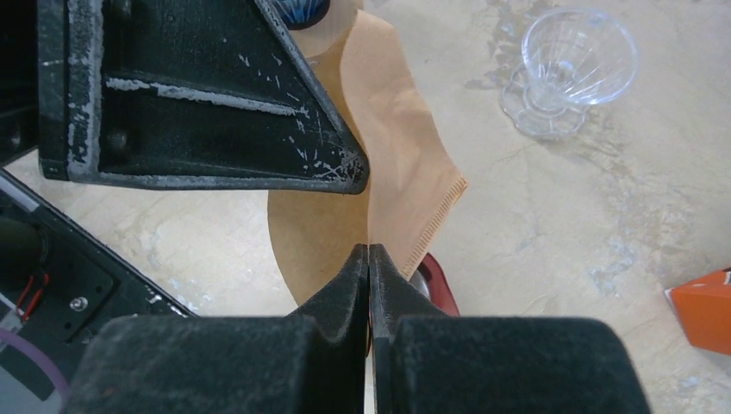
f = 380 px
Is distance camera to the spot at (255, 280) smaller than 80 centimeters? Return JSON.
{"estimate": true}
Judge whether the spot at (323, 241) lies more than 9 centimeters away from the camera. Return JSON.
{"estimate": true}
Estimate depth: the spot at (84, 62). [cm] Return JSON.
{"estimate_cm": 7.6}
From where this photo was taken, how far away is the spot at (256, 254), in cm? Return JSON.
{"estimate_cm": 37.8}
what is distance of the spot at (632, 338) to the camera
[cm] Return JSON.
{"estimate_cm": 34.9}
